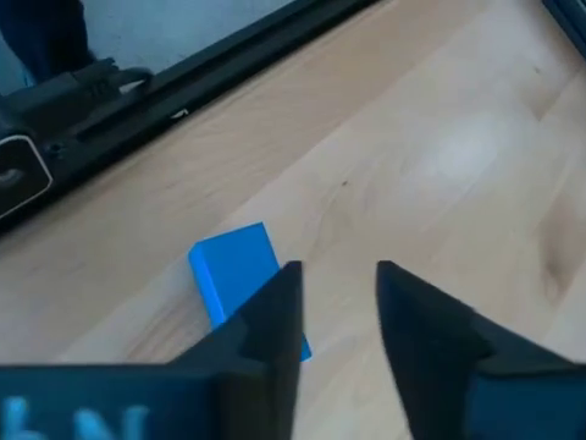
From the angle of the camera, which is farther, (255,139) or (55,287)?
(255,139)

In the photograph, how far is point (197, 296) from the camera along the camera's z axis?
17.8cm

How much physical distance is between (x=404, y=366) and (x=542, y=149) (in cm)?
29.2

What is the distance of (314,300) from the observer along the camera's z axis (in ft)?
0.650

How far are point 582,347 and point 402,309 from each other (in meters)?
0.262

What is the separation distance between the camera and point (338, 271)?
0.207 metres

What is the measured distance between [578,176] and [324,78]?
232mm

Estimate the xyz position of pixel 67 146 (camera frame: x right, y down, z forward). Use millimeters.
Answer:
(-97, -32, 168)

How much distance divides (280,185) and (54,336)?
0.121 meters

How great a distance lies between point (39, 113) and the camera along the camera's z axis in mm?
139

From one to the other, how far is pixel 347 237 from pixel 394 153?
0.068 metres

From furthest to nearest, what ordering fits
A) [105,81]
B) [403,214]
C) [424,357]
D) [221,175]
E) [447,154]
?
1. [447,154]
2. [403,214]
3. [221,175]
4. [105,81]
5. [424,357]

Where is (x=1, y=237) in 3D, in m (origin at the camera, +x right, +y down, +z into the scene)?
(-0.117, 0.007, 0.157)

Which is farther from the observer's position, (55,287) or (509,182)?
(509,182)

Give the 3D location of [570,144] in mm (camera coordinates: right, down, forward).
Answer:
(233, -63, 318)

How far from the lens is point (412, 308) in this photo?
7.9 cm

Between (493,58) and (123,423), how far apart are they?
0.357m

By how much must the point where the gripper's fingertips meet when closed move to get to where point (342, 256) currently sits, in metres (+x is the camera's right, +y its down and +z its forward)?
(0.014, 0.001, 0.102)

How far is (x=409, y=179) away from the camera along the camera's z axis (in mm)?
242

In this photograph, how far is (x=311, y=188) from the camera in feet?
0.704

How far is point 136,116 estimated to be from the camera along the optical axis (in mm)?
185

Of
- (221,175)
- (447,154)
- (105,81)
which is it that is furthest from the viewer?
(447,154)

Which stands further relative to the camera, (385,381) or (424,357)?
(385,381)

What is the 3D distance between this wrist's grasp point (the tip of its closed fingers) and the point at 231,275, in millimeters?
61

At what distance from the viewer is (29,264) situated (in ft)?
0.516

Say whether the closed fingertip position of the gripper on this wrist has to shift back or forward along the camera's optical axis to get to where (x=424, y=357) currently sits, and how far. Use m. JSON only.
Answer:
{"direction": "back", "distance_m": 0.035}

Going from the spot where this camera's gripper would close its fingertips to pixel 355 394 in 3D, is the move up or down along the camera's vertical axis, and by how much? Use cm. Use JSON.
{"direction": "down", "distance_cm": 6.9}
